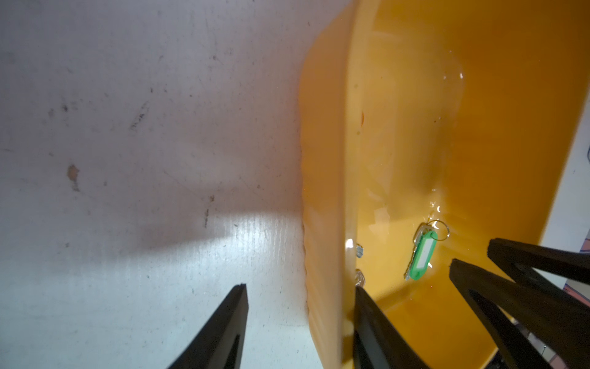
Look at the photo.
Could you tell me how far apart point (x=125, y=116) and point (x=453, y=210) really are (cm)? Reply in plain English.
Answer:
A straight line from point (x=125, y=116) to point (x=453, y=210) would be 25.1 cm long.
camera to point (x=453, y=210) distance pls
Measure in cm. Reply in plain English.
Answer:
The camera is separated from point (x=453, y=210) by 19.4 cm.
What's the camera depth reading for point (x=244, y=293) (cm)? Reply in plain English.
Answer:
Point (x=244, y=293) sits 9.1 cm from the camera.
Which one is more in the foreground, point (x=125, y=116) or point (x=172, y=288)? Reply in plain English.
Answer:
The nearer to the camera, of point (x=125, y=116) and point (x=172, y=288), is point (x=125, y=116).
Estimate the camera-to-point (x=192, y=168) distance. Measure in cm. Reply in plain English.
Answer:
Point (x=192, y=168) lies at roughly 10.5 cm from the camera.
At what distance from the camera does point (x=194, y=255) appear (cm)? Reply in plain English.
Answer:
The z-distance from the camera to point (x=194, y=255) is 11.6 cm.
